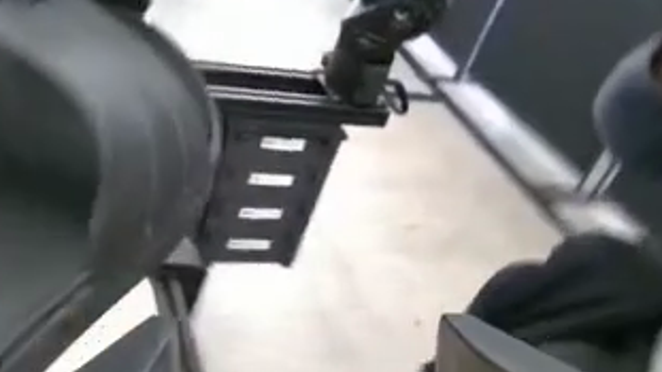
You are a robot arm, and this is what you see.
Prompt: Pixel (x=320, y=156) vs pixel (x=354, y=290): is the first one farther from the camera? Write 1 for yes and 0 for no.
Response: 0

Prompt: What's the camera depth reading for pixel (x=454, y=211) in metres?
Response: 2.75 m

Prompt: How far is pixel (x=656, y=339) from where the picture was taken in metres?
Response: 0.78 m

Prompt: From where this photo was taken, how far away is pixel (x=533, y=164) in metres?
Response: 3.37 m

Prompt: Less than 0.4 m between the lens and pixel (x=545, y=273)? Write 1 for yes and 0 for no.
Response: 0

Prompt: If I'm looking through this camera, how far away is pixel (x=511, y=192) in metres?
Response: 3.07 m

